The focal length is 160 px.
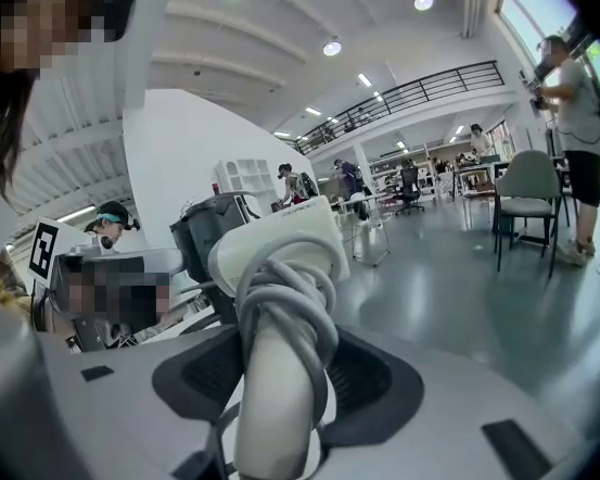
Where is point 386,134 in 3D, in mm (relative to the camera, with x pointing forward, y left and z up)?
(4259, -2680, 3227)

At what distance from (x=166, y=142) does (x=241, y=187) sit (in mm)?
1330

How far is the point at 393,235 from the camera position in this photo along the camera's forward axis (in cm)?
225.4

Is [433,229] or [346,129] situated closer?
[433,229]

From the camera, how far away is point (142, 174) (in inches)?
46.03

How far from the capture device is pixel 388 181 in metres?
5.13

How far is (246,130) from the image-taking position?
2.85 m

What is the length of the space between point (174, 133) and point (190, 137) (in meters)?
0.26

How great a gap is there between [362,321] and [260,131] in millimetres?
3805

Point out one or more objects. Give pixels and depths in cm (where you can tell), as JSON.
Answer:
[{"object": "barrel", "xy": [196, 236], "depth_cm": 131.4}, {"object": "grey cord", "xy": [314, 291]}, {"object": "handle", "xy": [271, 400]}]

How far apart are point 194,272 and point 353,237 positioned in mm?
2358

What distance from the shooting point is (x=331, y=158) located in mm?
5707

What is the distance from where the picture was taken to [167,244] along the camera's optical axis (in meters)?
1.32

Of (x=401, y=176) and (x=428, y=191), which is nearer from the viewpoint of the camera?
(x=401, y=176)

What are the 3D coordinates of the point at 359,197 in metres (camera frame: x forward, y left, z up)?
(1.426, -0.541, 0.388)

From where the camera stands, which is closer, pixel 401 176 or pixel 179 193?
pixel 179 193

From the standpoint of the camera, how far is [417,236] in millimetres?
1954

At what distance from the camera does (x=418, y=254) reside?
4.878 feet
